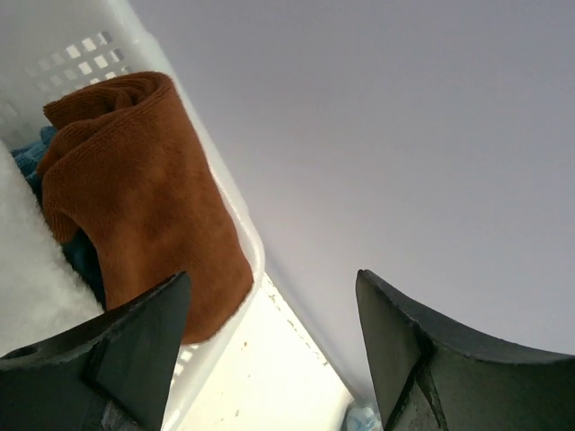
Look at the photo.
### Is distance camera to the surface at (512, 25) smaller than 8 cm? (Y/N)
N

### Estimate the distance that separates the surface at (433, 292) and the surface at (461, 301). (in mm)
28 mm

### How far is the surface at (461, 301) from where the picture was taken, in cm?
35.9 cm

